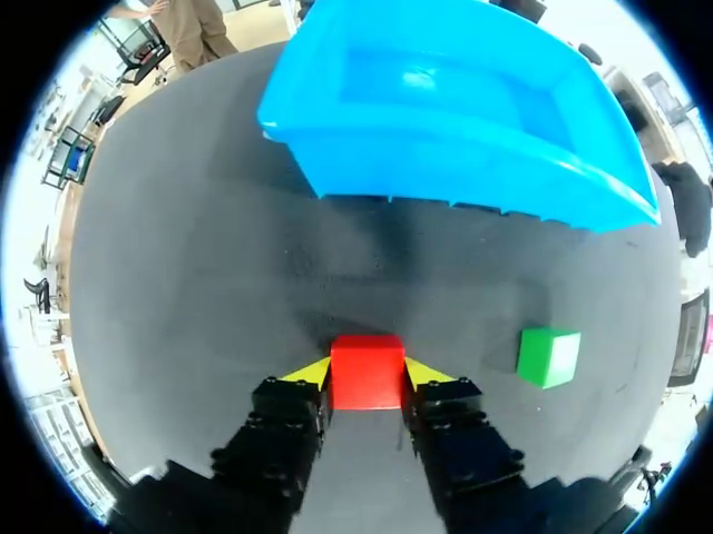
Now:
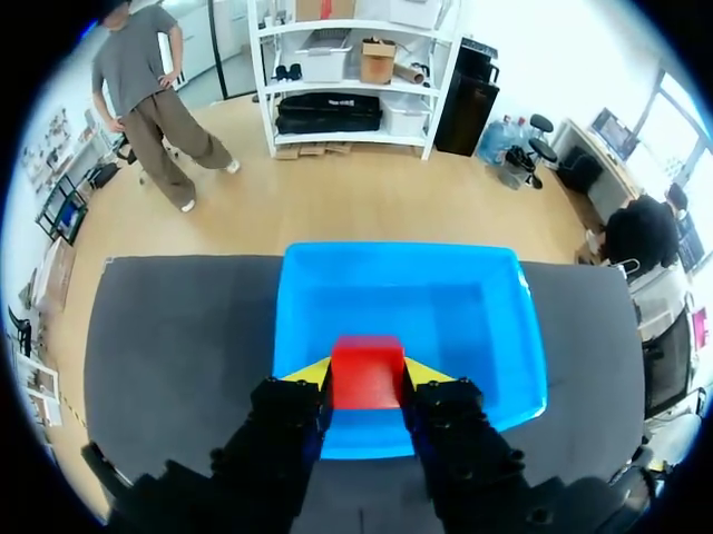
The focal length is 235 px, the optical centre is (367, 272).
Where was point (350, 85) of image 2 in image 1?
out of view
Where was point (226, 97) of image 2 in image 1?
[239, 7]
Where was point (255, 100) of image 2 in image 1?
[271, 4]
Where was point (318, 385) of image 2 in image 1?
on the gripper
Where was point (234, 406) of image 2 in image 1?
[216, 183]
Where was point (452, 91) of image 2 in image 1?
out of view
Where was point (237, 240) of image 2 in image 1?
hidden
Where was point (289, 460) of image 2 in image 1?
on the gripper
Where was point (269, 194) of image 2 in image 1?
hidden
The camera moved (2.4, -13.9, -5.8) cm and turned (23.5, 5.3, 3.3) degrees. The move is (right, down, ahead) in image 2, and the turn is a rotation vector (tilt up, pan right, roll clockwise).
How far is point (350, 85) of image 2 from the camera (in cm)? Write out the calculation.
Match in image 1: out of view, so can't triangulate
Depth: about 99.7 cm
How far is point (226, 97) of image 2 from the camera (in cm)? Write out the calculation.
Match in image 1: (239, 7)
Lens distortion: too large to triangulate
Depth: about 198.5 cm
